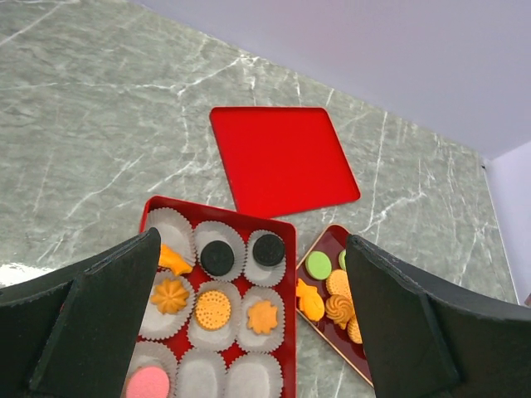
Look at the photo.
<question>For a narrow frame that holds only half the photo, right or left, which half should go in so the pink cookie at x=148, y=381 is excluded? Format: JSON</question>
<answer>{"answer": "right"}</answer>
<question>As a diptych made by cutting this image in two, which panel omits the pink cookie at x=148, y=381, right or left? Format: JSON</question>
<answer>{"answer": "right"}</answer>
